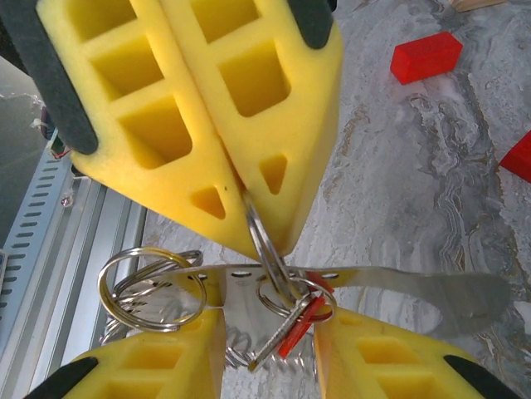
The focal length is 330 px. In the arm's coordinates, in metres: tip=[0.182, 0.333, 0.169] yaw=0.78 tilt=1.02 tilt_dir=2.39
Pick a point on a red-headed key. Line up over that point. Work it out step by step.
Red-headed key: pixel (300, 322)
Going straight down, the gripper lands at: (270, 322)
Offset right in the image: about 0.008 m
Offset up in the image: about -0.002 m
Image right, in the arm's axes = (cos(yaw), sin(yaw)) = (cos(0.78), sin(0.78)) = (0.711, 0.703)
Image up, in the arm's axes = (-sin(yaw), cos(yaw)) = (-0.703, 0.711)
Move = offset right * image right + offset up * image up = 0.008 * (0.711, 0.703) + (-0.002) * (-0.703, 0.711) = (0.007, 0.004) m
Target = tip + move = (0.182, 0.333) + (0.007, 0.004) = (0.189, 0.337) m
Distance to move = sqrt(0.007^2 + 0.004^2) = 0.008 m
Lined up to begin with (within 0.02 m)? 0.008 < 0.02, so yes
